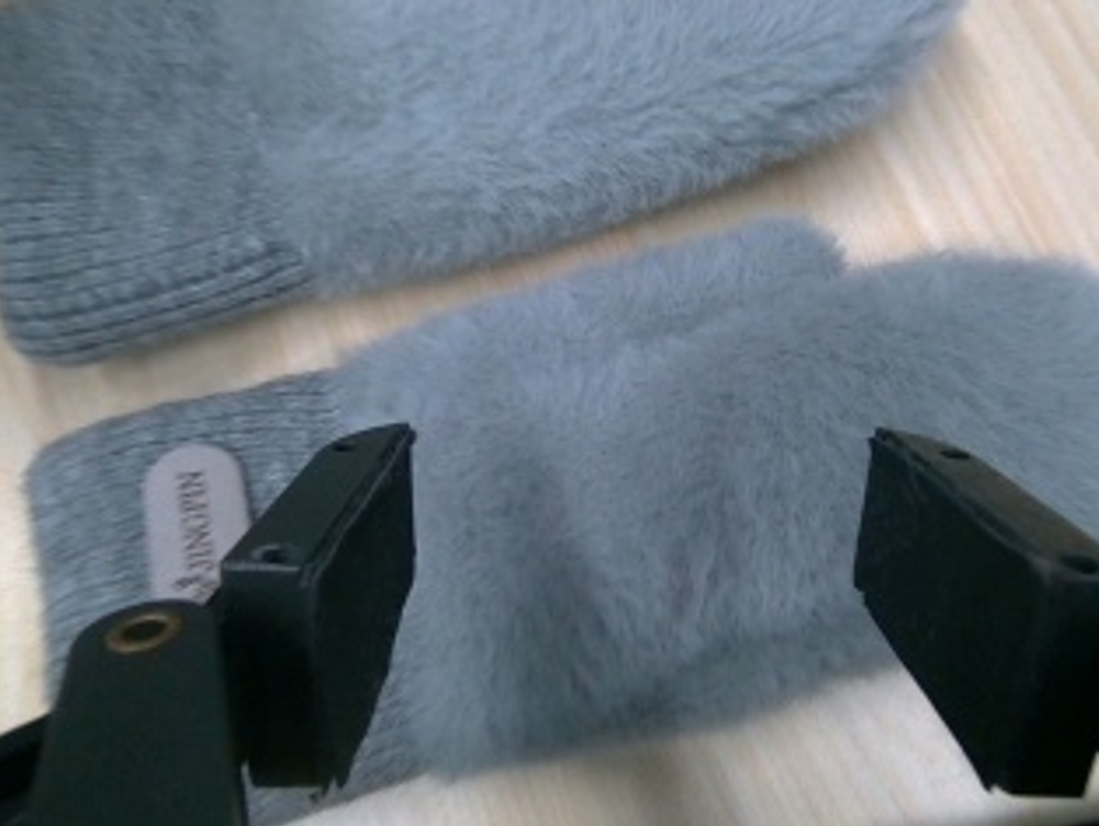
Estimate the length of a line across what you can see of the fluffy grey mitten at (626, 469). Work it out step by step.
Real span ≈ 9.3 cm
Opposite edges: (567, 276), (704, 721)
Apparent span = √((704 - 567)² + (721 - 276)²) = 466 px
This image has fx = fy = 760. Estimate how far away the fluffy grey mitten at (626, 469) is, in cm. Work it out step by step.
Depth = focal length · real span / apparent span = 760 · 9.3 / 466 = 15.2 cm
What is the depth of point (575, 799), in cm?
15.3
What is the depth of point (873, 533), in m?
0.095
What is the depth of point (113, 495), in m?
0.135
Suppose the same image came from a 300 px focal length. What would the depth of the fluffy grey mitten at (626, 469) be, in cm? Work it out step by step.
Depth = focal length · real span / apparent span = 300 · 9.3 / 466 = 6.0 cm
